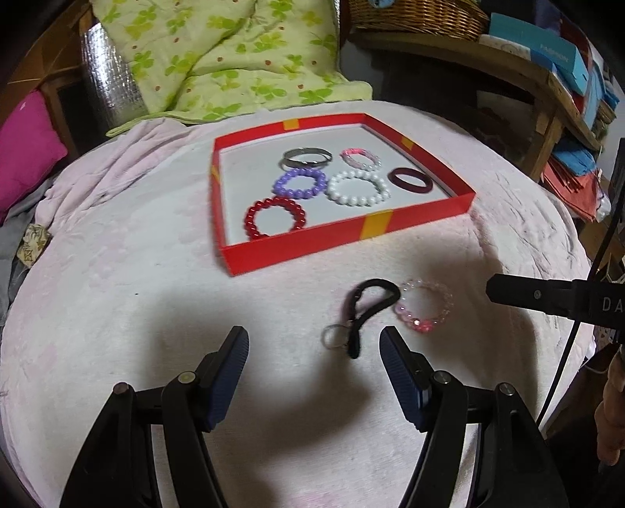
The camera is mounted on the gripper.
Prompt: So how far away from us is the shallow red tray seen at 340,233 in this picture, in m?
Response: 0.188 m

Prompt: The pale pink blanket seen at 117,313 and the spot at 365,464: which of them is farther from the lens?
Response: The pale pink blanket seen at 117,313

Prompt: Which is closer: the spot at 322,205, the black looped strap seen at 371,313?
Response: The black looped strap seen at 371,313

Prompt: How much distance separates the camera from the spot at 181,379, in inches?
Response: 2.8 in

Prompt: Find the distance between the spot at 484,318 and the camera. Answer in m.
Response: 0.154 m

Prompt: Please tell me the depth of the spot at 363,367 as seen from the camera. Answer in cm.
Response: 14.3 cm

